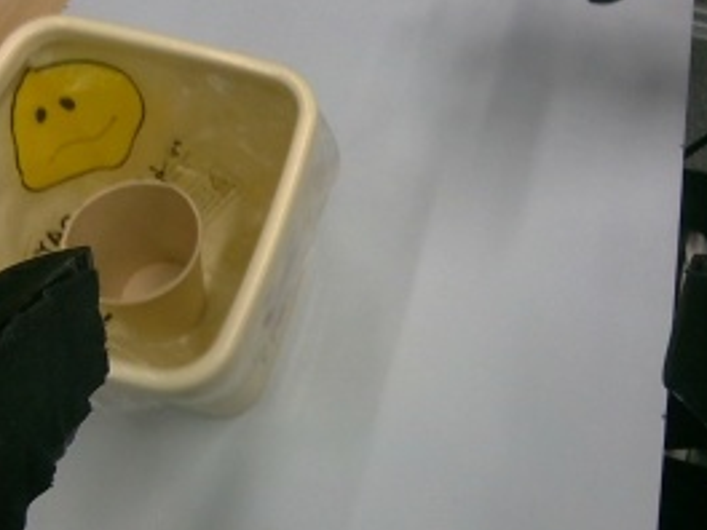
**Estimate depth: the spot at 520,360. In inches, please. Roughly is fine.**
around 15 inches

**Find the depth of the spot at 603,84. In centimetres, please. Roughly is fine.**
around 45 centimetres

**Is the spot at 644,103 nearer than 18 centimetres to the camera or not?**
no

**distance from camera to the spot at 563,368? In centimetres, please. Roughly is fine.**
around 37 centimetres

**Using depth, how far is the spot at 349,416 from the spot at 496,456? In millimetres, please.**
around 90 millimetres

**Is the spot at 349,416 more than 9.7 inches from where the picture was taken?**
yes

